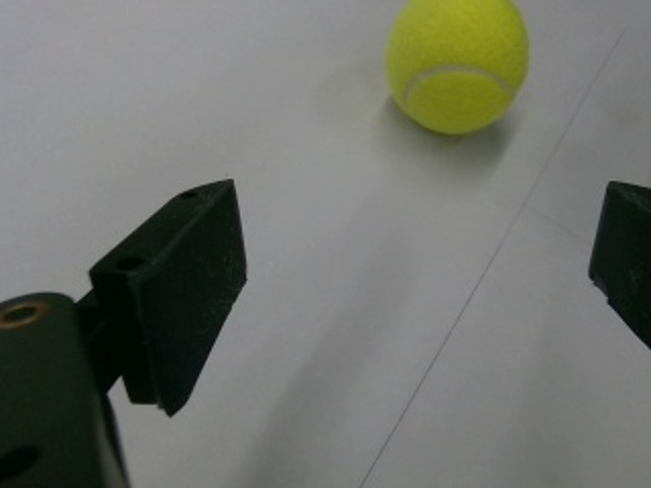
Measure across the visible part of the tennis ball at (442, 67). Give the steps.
True size ≈ 6.1 cm
Endpoints: (387, 67), (525, 67)
Size in pixels = 525 - 387 = 138 px
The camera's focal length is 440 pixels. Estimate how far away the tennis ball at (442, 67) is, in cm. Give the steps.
Depth = focal length * true size / size in pixels = 440 * 6.1 / 138 = 19.4 cm
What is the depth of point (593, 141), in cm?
24.5
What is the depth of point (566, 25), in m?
0.30
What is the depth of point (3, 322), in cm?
6.4
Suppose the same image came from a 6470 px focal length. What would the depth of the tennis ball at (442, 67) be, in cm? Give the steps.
Depth = focal length * true size / size in pixels = 6470 * 6.1 / 138 = 286.0 cm
